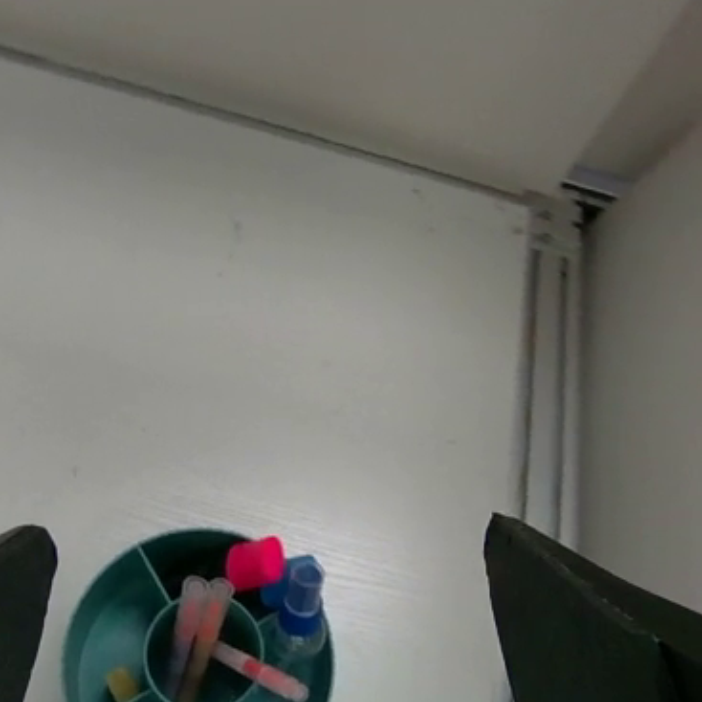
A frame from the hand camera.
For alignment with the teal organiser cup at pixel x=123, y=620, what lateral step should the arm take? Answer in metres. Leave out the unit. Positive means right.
-0.100
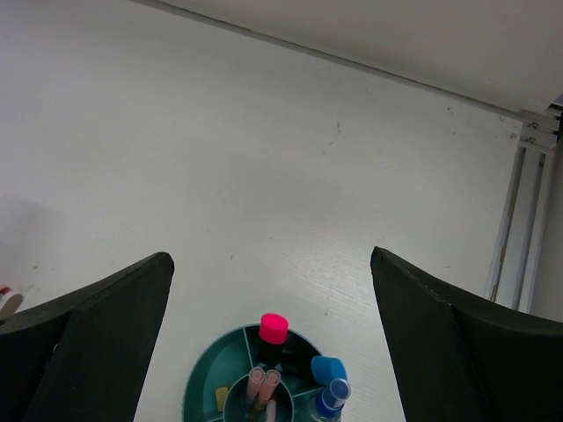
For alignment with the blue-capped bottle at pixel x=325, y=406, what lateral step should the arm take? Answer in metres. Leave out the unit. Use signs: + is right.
0.041
